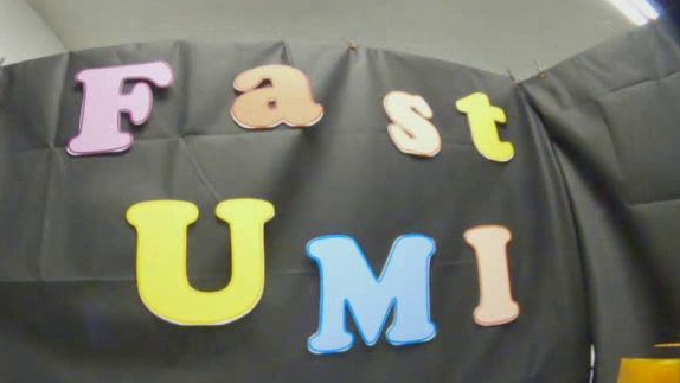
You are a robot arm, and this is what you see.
Of point x=233, y=370 and point x=341, y=65, the camera is farther from point x=341, y=65.
Looking at point x=49, y=319 and point x=371, y=34, what sits nearer the lens is point x=49, y=319.
Of point x=318, y=310 and point x=487, y=317, the one nearer the lens is point x=318, y=310.
Point x=310, y=70 sits one hundred fourteen centimetres from the camera.
From point x=487, y=317 to point x=233, y=370 it is seventy-three centimetres.
